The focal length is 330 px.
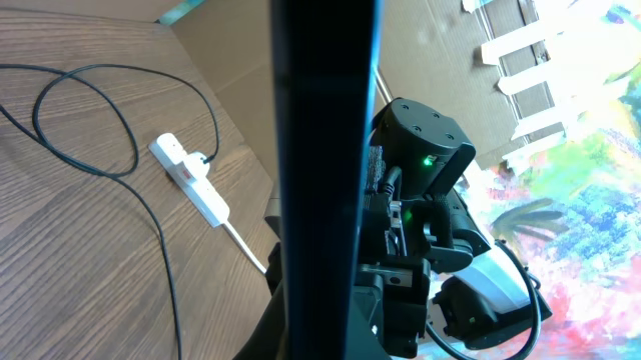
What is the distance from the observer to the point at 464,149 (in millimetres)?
233

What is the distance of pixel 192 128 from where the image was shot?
0.76 meters

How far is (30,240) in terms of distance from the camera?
0.36 m

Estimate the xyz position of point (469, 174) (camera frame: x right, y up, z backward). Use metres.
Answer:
(0.465, 0.019, -1.023)

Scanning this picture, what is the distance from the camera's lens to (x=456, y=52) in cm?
88.1

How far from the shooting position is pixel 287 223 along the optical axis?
1.95 inches

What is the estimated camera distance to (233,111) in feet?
3.21

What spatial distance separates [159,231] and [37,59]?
1.005ft

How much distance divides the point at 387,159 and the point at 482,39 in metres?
0.83

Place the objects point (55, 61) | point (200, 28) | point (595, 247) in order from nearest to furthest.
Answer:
1. point (55, 61)
2. point (200, 28)
3. point (595, 247)

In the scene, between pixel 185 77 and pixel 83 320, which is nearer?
pixel 83 320

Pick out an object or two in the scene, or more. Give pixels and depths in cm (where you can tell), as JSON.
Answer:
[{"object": "phone", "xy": [326, 150], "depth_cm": 4.5}, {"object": "cable", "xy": [161, 240]}, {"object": "socket", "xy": [191, 177], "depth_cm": 60.0}]

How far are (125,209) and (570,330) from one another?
1531 mm

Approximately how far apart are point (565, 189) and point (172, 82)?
46.71 inches

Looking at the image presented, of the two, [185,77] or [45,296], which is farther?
[185,77]

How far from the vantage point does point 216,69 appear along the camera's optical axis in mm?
938

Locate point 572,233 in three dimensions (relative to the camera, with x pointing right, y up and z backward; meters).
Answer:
(0.841, -0.178, -1.080)

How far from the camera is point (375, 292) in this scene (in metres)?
0.18
